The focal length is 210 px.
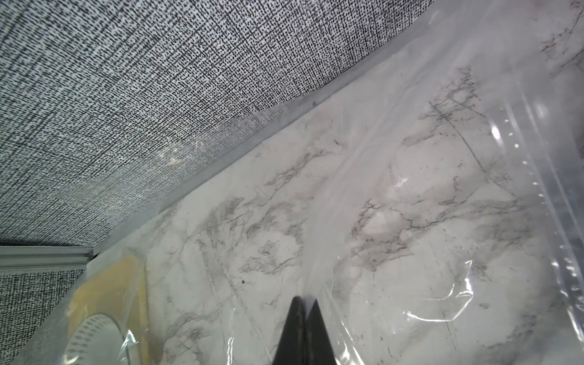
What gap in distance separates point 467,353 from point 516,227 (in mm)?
115

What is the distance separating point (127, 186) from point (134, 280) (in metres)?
0.151

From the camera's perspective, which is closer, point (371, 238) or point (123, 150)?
point (371, 238)

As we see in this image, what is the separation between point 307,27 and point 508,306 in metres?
0.332

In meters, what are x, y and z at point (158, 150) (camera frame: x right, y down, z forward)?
(-0.209, -0.046, 0.340)

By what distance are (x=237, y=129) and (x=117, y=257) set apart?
334mm

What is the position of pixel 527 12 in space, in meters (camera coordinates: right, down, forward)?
(0.252, -0.172, 0.219)

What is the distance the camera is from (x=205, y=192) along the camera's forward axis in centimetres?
35.3

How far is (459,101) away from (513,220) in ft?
0.405

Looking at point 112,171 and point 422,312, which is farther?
point 112,171

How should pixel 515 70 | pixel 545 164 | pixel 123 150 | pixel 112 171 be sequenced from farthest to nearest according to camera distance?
1. pixel 112 171
2. pixel 123 150
3. pixel 515 70
4. pixel 545 164

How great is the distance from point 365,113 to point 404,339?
237 mm

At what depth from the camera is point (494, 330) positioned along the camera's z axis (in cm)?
17.2

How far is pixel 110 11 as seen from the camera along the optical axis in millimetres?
198

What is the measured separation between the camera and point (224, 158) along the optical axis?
350 mm

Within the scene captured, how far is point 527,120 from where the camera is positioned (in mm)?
194

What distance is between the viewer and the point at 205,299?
30.3 centimetres

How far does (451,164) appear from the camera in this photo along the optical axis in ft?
0.703

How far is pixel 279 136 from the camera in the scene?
31.5 centimetres

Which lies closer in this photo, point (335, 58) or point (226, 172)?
point (335, 58)

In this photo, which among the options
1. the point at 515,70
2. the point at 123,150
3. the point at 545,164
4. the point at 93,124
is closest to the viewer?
the point at 545,164

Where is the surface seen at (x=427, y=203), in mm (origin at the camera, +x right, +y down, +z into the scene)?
(144, 21, 216)

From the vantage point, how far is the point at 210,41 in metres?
0.239
